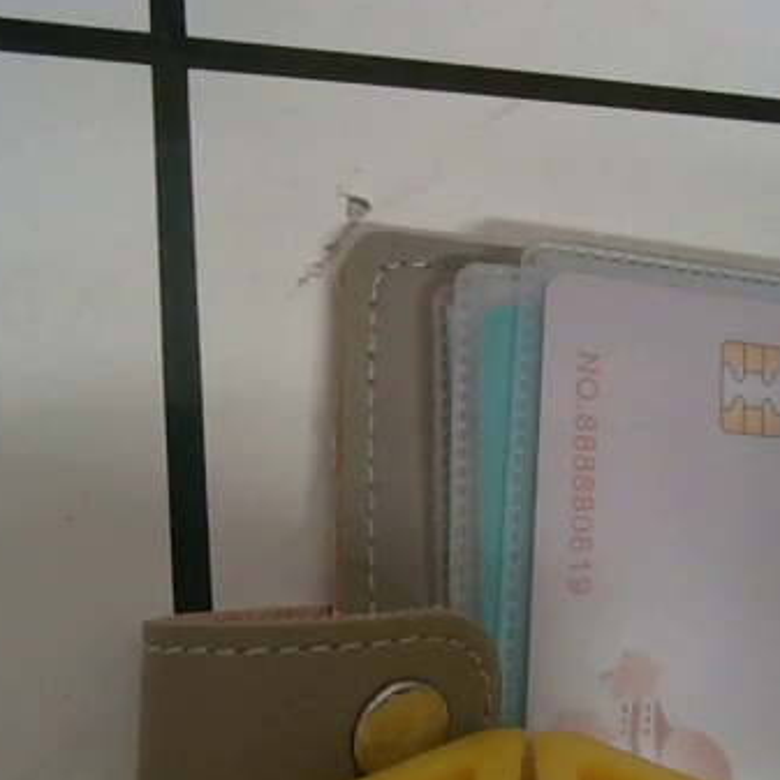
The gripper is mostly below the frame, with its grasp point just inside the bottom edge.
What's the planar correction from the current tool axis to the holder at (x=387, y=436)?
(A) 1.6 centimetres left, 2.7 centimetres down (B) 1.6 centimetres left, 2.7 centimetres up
(B) 1.6 centimetres left, 2.7 centimetres up

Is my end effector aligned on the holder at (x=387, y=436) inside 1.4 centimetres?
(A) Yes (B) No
(B) No

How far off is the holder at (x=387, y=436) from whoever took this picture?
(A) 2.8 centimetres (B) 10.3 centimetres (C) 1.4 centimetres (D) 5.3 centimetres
(B) 10.3 centimetres

